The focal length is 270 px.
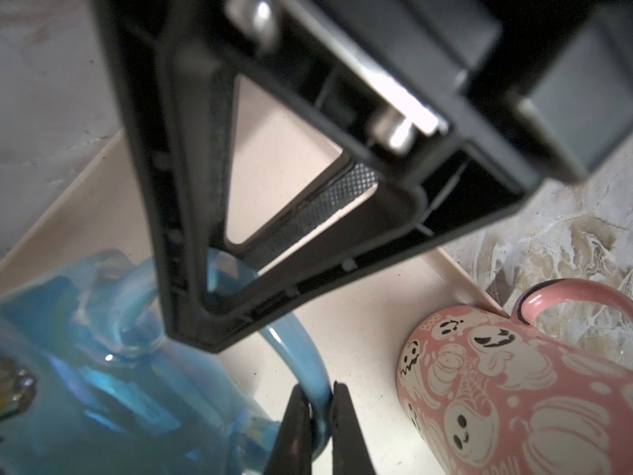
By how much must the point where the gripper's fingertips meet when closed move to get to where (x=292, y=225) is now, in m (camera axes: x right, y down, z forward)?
(-0.010, -0.058, -0.004)

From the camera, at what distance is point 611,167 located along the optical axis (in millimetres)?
207

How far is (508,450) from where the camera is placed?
3.55 inches

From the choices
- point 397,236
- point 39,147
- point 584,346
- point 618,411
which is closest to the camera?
point 397,236

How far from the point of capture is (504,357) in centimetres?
11.4

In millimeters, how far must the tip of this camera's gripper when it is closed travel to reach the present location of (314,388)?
18

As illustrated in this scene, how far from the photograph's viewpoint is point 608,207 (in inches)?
8.13

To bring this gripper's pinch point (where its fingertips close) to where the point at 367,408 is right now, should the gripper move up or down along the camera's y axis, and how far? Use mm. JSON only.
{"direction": "down", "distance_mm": 51}

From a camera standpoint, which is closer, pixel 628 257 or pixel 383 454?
pixel 383 454

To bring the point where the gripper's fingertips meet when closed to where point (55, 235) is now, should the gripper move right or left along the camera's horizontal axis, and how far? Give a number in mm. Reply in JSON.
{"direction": "left", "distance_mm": 137}

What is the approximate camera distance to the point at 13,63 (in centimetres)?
14.8

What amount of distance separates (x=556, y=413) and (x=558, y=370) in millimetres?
19

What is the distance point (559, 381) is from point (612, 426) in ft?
0.06

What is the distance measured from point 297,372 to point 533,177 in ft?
0.23

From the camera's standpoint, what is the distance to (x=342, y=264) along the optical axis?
0.06m

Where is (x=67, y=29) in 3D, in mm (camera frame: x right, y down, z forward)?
(-131, -103, 152)

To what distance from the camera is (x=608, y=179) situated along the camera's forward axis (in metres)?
0.21

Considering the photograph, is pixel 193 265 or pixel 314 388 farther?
pixel 314 388

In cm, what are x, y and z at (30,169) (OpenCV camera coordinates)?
(-15.1, -3.3, 14.8)

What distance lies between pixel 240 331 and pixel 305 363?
0.071ft

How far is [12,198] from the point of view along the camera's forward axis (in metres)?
0.15

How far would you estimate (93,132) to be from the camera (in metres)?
0.15

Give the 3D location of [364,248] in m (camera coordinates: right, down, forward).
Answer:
(0.009, 0.002, 0.052)

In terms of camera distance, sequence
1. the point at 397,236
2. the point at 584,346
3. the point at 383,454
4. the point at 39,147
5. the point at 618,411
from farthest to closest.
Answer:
1. the point at 584,346
2. the point at 383,454
3. the point at 39,147
4. the point at 618,411
5. the point at 397,236

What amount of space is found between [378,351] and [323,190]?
0.420ft

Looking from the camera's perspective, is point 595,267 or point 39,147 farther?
point 595,267

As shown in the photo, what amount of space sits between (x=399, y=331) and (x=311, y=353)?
0.12 meters
